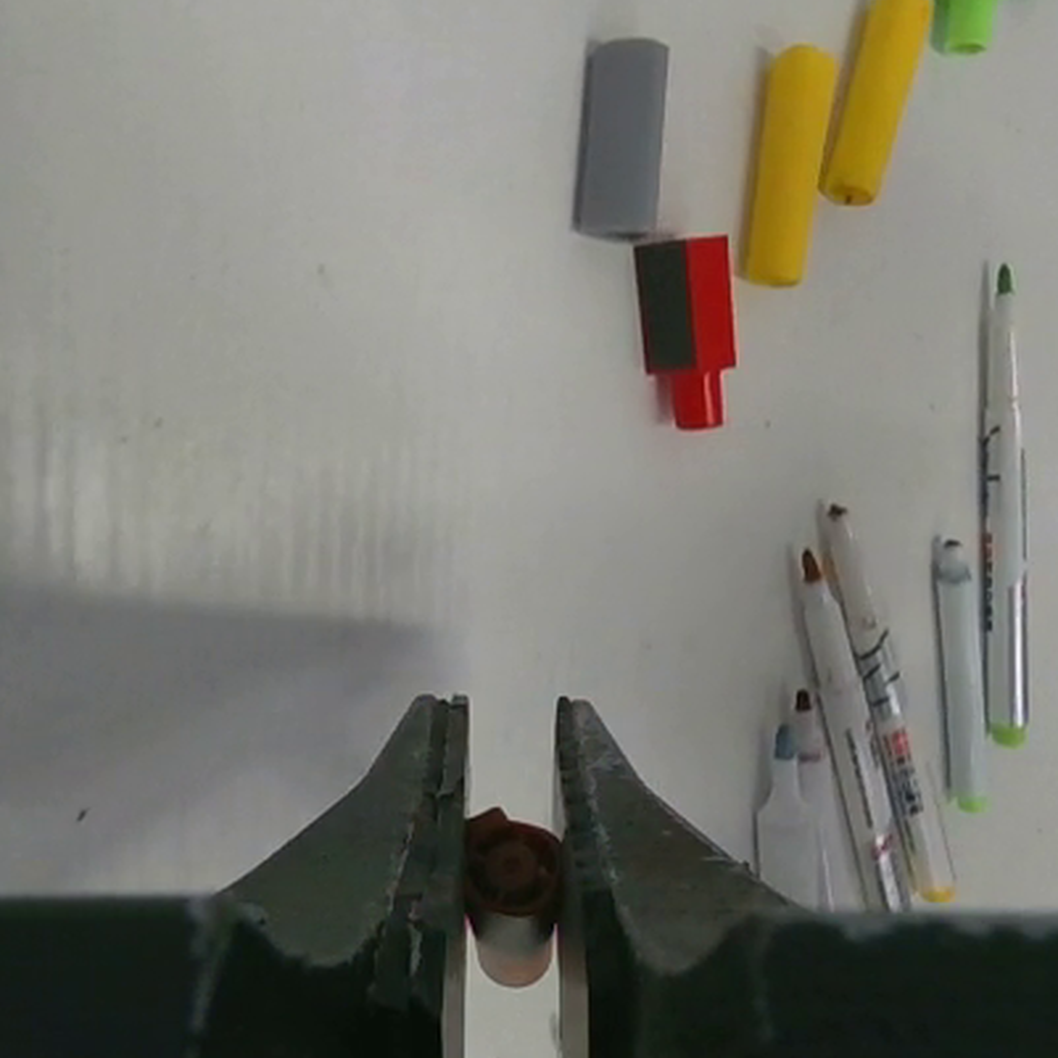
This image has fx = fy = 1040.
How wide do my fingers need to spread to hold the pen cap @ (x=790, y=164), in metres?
0.013 metres.
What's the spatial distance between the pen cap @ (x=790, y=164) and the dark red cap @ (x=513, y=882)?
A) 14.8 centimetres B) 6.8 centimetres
A
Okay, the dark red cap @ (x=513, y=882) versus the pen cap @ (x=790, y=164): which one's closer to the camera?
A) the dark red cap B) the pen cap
A
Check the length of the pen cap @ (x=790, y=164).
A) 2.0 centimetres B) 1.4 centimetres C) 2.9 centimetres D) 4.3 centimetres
D
